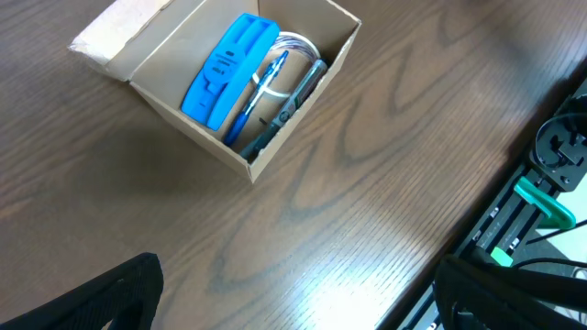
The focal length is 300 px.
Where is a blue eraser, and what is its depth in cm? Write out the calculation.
Pixel: (233, 62)
Endpoints: (210, 55), (249, 80)
Size in the image = sqrt((249 - 210)^2 + (80 - 55)^2) = 46 px
Physical size ≈ 5.3 cm
Depth = focal length * physical size / size in the image = 300 * 5.3 / 46 = 34.6 cm
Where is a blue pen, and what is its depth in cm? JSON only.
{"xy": [271, 71], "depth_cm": 36.6}
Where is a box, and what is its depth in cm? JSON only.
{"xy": [148, 60], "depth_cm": 27.0}
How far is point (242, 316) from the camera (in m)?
0.325
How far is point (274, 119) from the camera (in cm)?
35.0
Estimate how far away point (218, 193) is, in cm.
35.2
